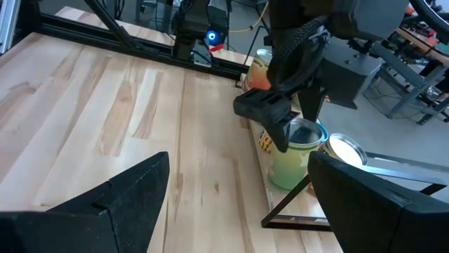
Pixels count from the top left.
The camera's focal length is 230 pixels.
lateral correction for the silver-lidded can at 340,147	Right: 0.176 m.
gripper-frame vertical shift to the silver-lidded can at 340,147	Down: 0.105 m.
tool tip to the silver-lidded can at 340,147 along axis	0.230 m.
